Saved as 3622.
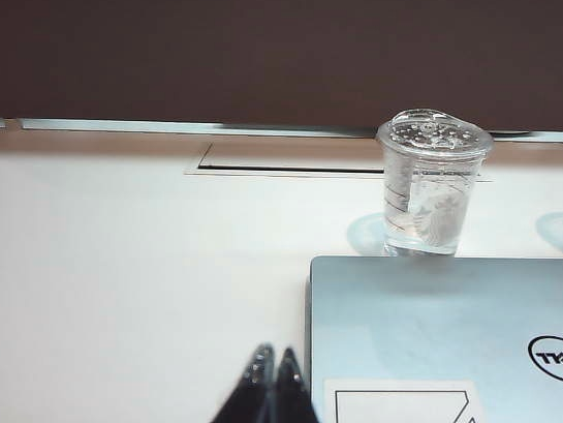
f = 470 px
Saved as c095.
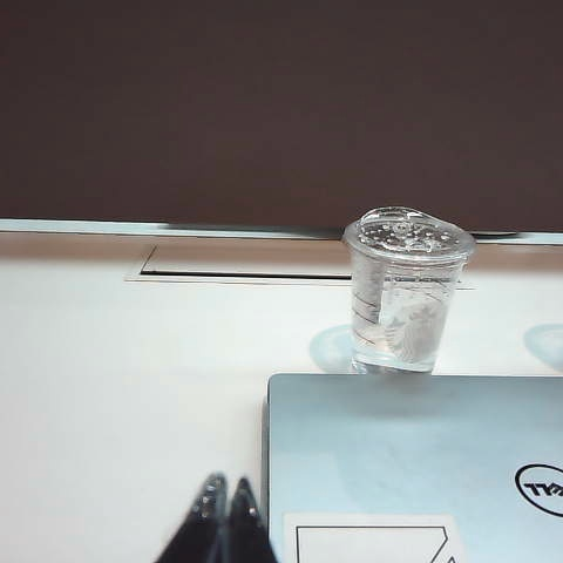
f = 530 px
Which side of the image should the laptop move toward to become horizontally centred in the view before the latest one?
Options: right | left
left
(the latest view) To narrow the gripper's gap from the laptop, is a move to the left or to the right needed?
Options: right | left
right
